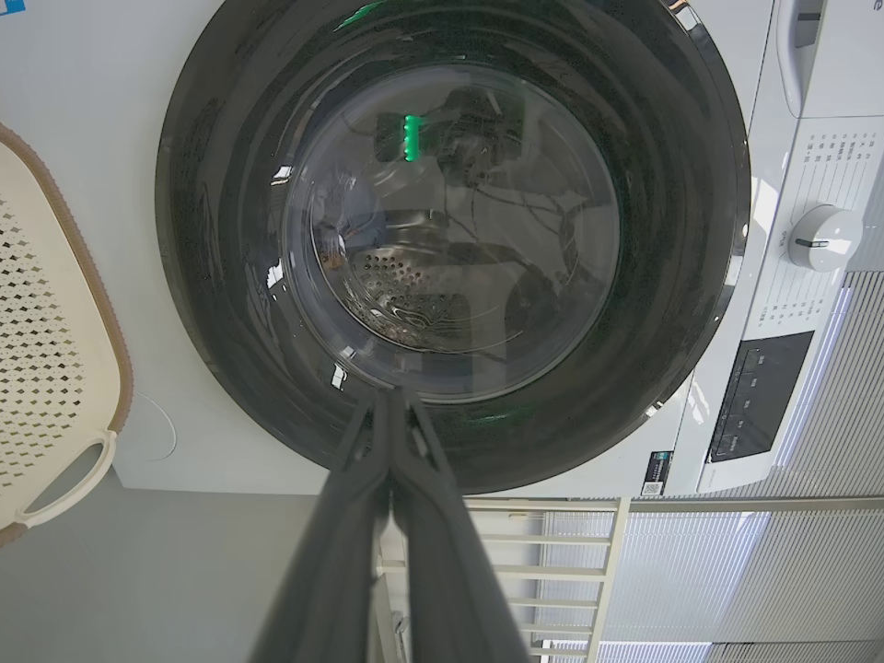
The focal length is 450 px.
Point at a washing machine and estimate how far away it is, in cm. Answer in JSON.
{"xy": [434, 196], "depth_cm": 38.4}
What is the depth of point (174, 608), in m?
0.655
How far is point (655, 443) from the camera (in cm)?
42.9
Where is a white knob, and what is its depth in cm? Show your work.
Location: (827, 233)
Edges: (815, 270), (835, 207)
Size in the image = sqrt((835 - 815)**2 + (270 - 207)**2) = 66 px
Actual size ~ 4.7 cm
Depth = focal length * actual size / size in the image = 450 * 4.7 / 66 = 32.0 cm
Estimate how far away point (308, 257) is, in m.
0.419
